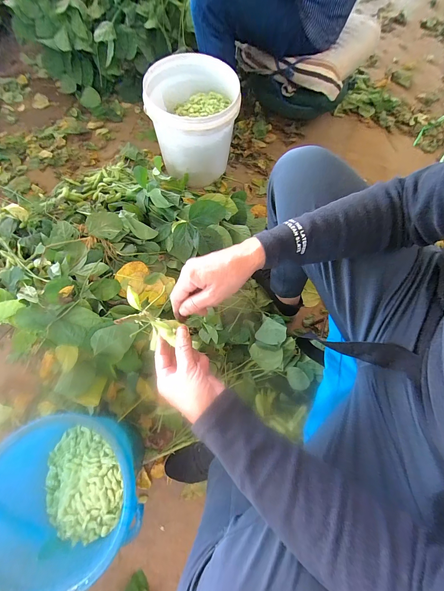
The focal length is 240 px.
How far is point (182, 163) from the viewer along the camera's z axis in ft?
2.583

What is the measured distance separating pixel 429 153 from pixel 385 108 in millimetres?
266

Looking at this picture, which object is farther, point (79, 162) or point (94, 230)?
point (79, 162)

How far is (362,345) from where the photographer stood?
0.356 metres

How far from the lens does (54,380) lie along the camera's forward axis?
587 mm

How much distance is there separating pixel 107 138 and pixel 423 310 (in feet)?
3.728

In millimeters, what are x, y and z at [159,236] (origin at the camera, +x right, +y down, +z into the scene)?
(-173, -161, 647)

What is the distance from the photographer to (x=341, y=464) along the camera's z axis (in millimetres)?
297

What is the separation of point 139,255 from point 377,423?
587 millimetres

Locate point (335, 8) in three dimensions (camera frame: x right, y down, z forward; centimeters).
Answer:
(30.8, -78.1, 67.1)

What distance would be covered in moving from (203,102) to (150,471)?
1030 millimetres

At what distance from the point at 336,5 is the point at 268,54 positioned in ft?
0.685

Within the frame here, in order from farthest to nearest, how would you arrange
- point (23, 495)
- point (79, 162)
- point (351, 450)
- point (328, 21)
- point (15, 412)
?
point (79, 162)
point (328, 21)
point (15, 412)
point (23, 495)
point (351, 450)

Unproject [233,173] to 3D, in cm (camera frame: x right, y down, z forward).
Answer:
(4.1, -47.3, 93.0)

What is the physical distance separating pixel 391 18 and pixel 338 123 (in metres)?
0.669

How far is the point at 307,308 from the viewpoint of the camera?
29.09 inches

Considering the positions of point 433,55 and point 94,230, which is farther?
point 433,55

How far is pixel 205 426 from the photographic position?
0.230 metres

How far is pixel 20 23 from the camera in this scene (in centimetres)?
82.4

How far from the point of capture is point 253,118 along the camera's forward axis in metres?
0.961

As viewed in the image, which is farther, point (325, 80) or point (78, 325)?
point (325, 80)

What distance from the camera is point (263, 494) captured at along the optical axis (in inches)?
8.24

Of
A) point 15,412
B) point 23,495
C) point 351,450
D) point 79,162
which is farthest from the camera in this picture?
point 79,162
